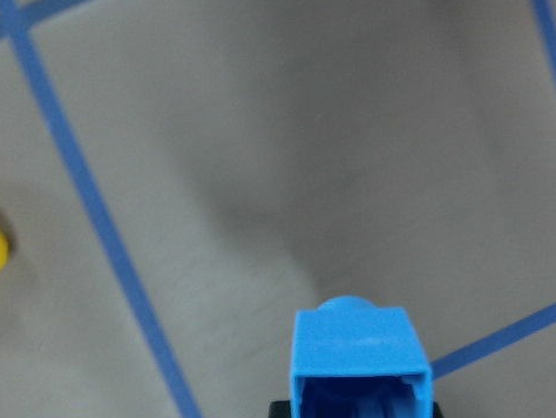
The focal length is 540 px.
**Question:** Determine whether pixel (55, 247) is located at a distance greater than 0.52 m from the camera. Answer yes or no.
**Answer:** no

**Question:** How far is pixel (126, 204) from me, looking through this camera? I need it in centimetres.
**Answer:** 30.0 cm, roughly.

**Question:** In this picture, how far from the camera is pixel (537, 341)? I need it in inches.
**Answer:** The camera is 11.9 in from pixel (537, 341).

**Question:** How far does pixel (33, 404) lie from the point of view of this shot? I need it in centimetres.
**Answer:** I'd say 30.7 cm.

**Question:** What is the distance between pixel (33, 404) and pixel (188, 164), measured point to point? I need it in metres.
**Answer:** Around 0.158 m, point to point.

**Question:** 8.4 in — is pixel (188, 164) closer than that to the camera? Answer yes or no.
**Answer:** no

